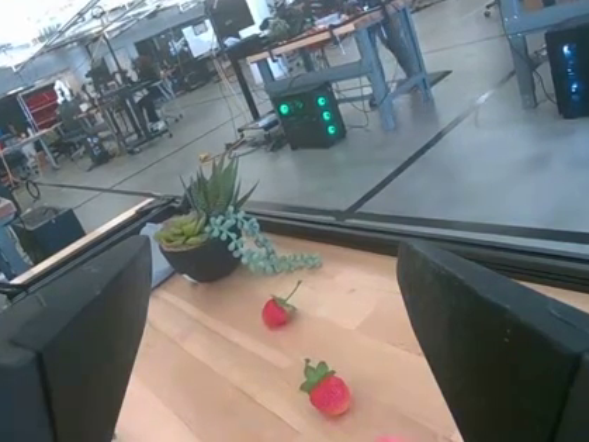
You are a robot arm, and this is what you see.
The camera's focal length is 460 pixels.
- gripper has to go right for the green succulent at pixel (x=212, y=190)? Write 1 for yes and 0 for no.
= 0
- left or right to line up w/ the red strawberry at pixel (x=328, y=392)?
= right
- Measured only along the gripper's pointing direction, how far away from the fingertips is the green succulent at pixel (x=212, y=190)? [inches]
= 16
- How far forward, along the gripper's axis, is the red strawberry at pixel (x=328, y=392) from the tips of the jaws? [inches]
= 6
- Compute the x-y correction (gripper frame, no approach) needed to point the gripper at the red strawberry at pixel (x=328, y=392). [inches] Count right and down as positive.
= 2, 7
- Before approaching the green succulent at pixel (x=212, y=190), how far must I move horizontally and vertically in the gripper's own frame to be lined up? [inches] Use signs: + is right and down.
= -2, 5
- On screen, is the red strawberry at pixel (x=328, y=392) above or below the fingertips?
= below
